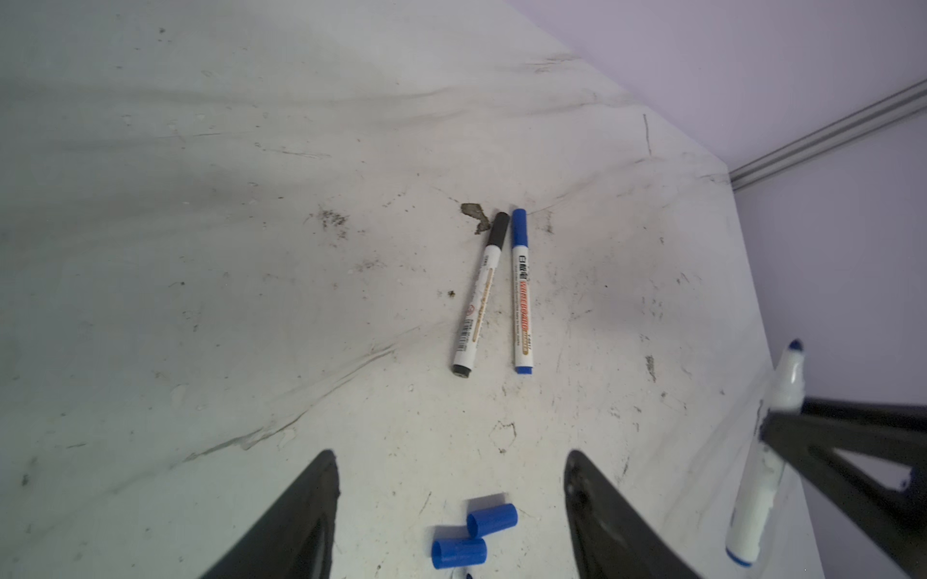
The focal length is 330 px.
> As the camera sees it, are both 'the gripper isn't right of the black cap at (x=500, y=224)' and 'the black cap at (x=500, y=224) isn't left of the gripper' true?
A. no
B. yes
B
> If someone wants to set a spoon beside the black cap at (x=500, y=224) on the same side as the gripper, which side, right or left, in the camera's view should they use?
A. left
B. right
A
